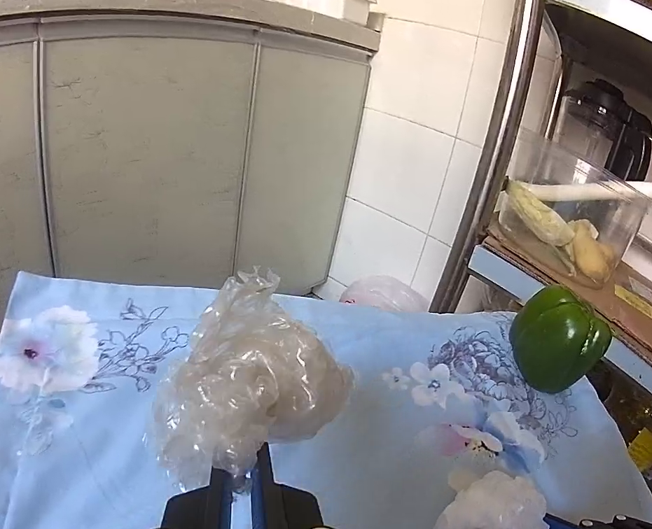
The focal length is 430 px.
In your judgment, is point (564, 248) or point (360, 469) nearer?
point (360, 469)

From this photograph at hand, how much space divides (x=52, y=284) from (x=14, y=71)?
1.150 feet

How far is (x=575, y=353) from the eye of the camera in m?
0.316

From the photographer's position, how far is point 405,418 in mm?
282

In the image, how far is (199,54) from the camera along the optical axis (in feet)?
2.087

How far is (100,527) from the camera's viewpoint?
15.8 centimetres

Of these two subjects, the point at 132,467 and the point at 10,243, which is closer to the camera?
the point at 132,467

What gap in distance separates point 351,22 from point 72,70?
61.9cm

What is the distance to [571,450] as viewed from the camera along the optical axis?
0.949 feet

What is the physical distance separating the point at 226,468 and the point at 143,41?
643mm

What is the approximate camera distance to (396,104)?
1000mm

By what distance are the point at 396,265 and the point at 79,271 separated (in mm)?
771

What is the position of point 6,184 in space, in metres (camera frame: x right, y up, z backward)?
(-0.421, 0.133, -0.468)

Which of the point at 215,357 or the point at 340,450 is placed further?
the point at 340,450

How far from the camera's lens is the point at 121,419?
0.220m

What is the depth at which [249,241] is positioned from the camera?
93.7 cm

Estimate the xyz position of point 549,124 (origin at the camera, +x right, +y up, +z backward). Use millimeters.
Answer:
(442, 289, -736)

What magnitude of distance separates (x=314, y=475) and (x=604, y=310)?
0.443 m

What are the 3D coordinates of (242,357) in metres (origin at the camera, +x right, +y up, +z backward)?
(-0.023, -0.026, -0.117)

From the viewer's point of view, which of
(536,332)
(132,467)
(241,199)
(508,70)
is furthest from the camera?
(241,199)

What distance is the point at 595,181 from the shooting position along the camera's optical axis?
0.548 meters

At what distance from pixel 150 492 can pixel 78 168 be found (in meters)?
0.530

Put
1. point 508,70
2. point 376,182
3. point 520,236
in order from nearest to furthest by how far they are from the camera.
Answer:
point 508,70 < point 520,236 < point 376,182
